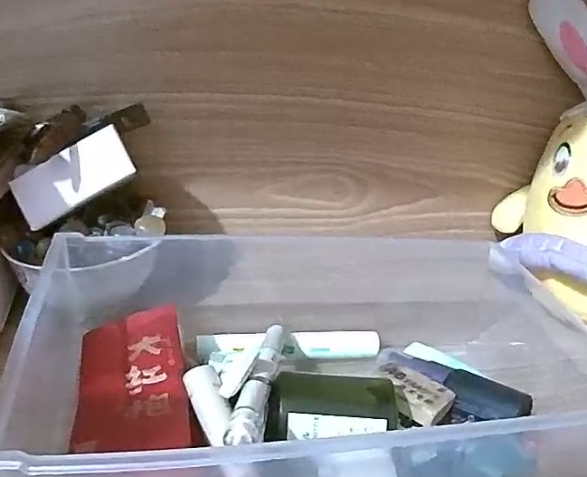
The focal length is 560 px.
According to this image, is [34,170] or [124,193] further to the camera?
[124,193]

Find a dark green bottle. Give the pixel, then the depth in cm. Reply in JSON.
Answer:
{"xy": [333, 404], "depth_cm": 22.7}

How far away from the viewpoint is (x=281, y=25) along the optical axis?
0.375 meters

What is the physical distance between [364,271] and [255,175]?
5.35 inches

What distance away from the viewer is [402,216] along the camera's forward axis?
458 mm

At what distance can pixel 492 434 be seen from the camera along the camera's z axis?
17.1 centimetres

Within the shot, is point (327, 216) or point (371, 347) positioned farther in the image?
point (327, 216)

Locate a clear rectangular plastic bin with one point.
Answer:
(314,472)

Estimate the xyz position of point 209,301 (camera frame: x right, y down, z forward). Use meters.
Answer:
(-0.047, 0.035, 0.306)

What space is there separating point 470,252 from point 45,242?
0.837ft

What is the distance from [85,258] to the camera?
11.00 inches

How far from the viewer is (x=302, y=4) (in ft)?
1.221

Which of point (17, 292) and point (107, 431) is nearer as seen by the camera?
point (107, 431)

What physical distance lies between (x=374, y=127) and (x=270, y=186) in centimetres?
9.2

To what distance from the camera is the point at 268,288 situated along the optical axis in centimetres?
30.9

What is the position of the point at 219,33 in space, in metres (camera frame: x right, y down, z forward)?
(-0.051, -0.144, 0.368)

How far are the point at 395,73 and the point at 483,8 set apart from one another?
0.094 metres

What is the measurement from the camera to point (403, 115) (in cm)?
42.3

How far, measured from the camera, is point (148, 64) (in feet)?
1.195
